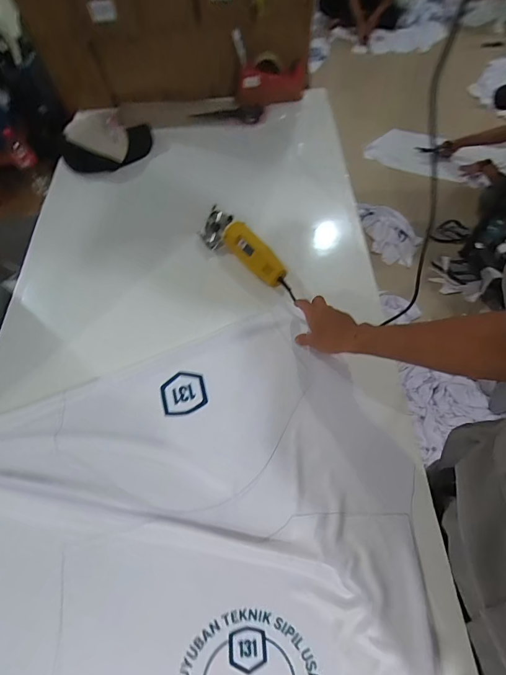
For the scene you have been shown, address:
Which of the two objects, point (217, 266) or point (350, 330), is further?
point (217, 266)

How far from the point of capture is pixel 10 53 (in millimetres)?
1165

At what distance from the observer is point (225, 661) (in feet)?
1.565

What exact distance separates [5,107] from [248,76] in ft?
2.899

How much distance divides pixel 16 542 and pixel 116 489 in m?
0.164

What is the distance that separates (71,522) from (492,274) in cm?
167.6

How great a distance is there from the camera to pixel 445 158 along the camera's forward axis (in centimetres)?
195.0

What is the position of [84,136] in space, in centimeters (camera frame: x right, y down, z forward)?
(-43.7, -52.2, 95.1)

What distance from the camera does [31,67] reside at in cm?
118.5

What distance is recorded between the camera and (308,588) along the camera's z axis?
1.665 feet

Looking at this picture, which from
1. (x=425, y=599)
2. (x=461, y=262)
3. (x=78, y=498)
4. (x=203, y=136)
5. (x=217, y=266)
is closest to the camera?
(x=425, y=599)

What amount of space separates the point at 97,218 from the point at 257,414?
67.4cm

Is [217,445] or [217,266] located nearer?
[217,445]

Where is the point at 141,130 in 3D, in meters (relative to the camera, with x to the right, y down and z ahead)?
(-0.321, -0.594, 1.052)

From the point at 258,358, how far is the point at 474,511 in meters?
0.416

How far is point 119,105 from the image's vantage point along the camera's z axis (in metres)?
1.149

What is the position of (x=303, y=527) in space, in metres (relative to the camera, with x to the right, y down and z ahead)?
(0.075, 0.281, 0.543)

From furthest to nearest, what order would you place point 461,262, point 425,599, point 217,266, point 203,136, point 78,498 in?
point 461,262
point 203,136
point 217,266
point 78,498
point 425,599

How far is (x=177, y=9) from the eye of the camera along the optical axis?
1043mm

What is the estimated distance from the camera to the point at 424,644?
471 mm

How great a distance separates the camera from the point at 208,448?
24.66 inches

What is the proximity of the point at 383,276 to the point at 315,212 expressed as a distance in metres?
0.858
